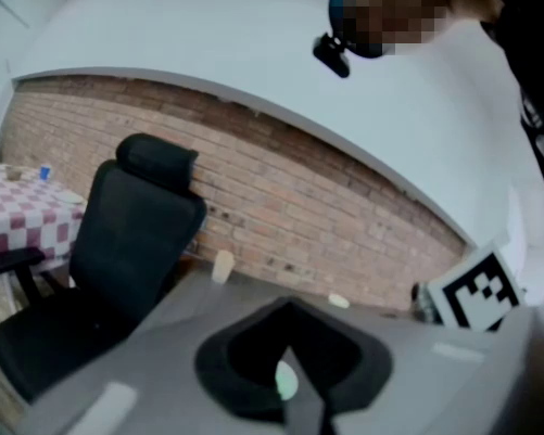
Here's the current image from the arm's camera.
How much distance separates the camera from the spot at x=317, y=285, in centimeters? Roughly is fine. approx. 70 cm
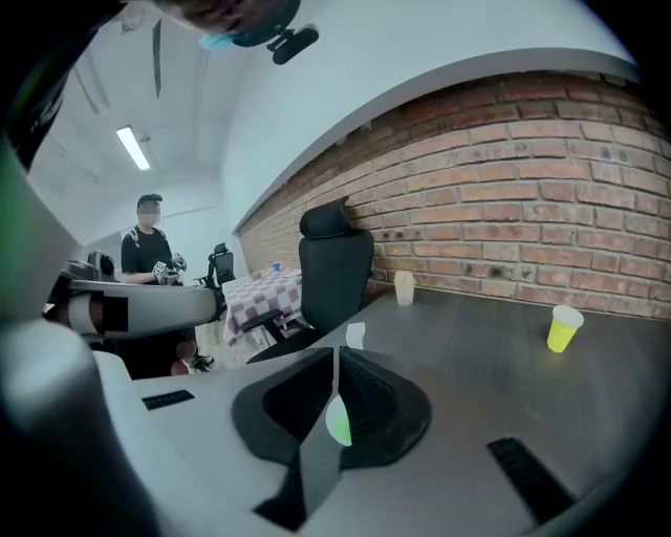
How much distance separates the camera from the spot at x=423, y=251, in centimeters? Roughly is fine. approx. 50 cm
